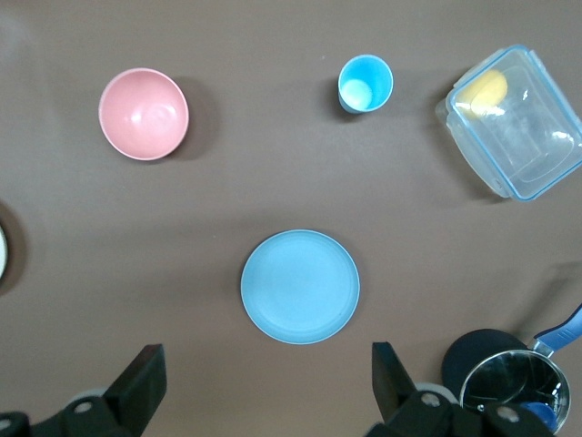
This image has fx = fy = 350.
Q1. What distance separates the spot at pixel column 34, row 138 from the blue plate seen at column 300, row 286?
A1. Best guess: 51.9 cm.

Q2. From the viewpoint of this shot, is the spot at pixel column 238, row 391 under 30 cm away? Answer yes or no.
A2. No

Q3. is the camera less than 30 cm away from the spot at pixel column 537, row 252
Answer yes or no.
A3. No

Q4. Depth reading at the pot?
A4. It's 60.0 cm away.

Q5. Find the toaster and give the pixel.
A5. I don't see a toaster.

